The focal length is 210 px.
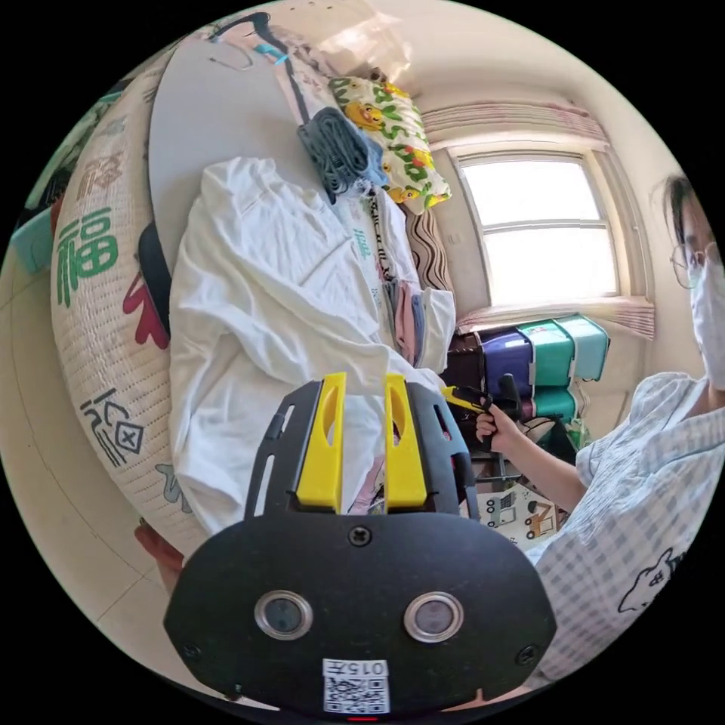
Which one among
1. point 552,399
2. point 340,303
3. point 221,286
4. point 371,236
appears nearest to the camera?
point 221,286

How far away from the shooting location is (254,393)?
258mm

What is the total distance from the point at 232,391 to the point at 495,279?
2.241m

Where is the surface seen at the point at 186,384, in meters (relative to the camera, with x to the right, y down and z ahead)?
(-0.199, 0.016, 0.186)

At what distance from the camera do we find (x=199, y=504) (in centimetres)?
17.0

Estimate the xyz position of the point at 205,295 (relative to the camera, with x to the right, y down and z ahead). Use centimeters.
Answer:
(-19.7, -9.1, 20.7)

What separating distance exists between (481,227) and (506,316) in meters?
0.850

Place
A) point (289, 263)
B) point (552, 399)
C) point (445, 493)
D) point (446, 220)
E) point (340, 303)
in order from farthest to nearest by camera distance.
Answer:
point (446, 220), point (552, 399), point (340, 303), point (289, 263), point (445, 493)

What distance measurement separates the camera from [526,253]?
1511 mm

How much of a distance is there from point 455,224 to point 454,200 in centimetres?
23.8

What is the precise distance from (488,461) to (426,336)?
133.2cm

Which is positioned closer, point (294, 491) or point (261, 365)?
point (294, 491)

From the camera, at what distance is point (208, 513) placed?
0.175m

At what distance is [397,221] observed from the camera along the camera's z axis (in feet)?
2.697

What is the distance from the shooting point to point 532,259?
1506 mm

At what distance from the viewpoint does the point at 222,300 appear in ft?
0.749

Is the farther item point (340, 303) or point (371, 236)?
point (371, 236)

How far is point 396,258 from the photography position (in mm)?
809

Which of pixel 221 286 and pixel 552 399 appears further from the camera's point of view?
pixel 552 399

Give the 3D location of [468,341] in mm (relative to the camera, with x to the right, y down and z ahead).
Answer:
(767, -206, 1458)

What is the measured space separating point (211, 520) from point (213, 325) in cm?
23.9

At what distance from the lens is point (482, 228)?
1.507 m

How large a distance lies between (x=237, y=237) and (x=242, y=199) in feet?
0.274
